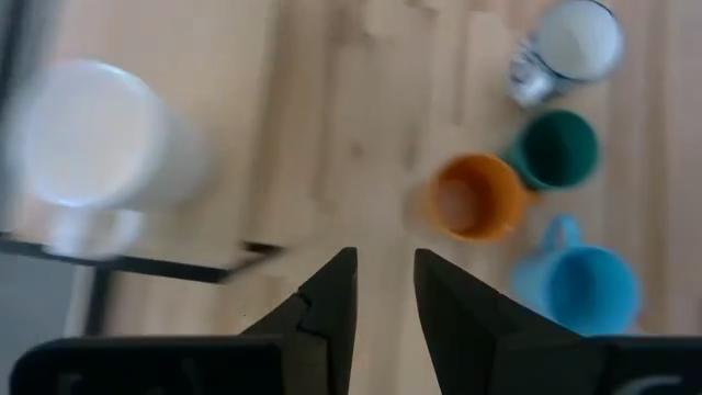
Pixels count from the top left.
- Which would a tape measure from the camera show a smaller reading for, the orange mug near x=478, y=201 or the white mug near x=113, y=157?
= the white mug
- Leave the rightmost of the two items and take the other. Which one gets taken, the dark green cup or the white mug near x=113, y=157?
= the white mug
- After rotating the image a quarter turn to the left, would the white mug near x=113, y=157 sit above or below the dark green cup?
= below
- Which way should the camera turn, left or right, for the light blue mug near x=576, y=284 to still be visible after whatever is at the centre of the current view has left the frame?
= right
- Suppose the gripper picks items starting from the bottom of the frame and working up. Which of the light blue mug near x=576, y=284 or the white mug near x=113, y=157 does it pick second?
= the white mug
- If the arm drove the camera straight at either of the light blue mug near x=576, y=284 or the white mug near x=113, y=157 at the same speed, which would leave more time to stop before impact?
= the light blue mug
